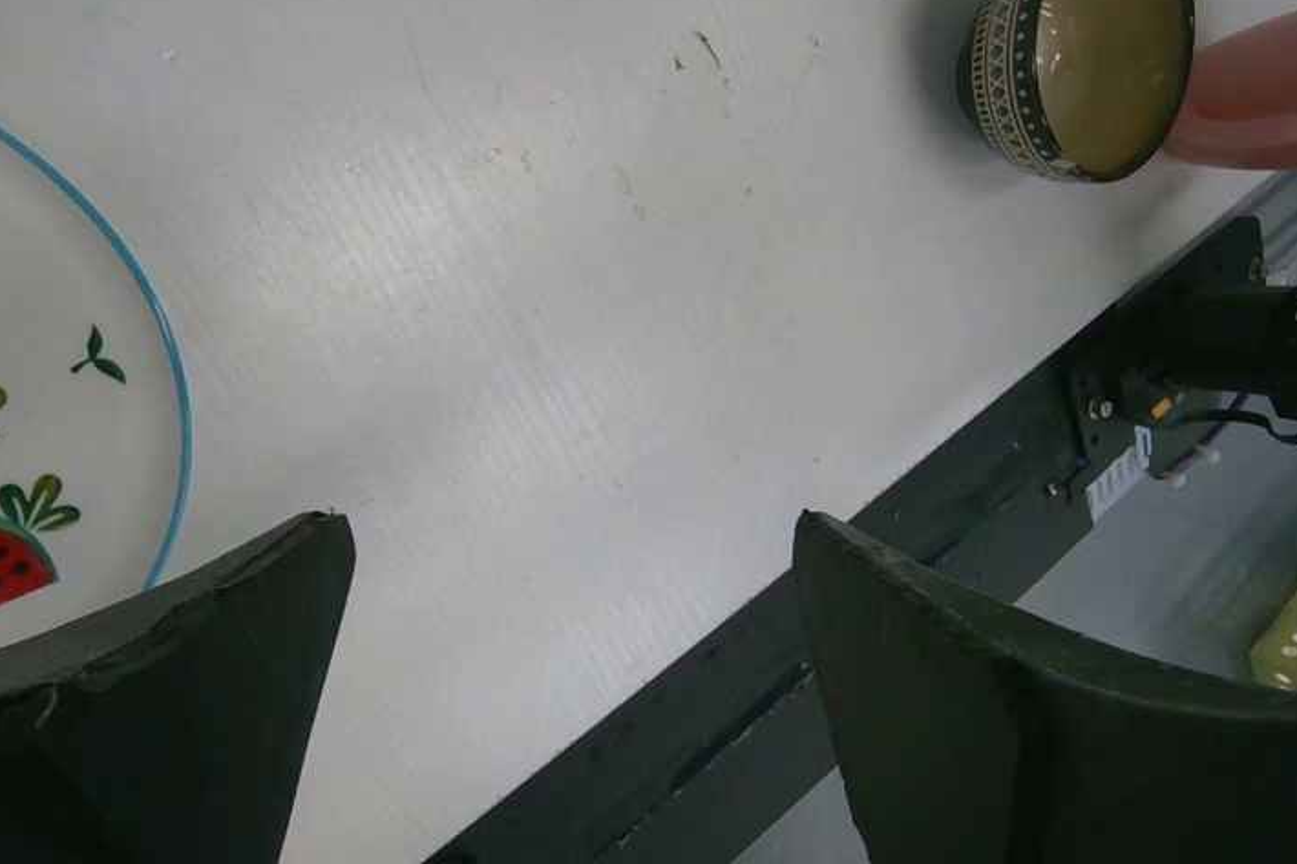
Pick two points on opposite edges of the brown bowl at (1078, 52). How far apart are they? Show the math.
Physical size ≈ 10.9 cm
Edges: (958, 84), (1186, 84)
Size in the image = 1186 - 958 = 228 px
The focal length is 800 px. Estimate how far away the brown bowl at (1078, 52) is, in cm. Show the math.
Depth = focal length * physical size / size in the image = 800 * 10.9 / 228 = 38.2 cm
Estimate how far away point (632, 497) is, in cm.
34.7
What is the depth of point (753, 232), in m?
0.349
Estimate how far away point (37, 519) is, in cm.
24.4
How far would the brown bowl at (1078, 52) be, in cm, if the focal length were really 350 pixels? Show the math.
Depth = focal length * physical size / size in the image = 350 * 10.9 / 228 = 16.7 cm
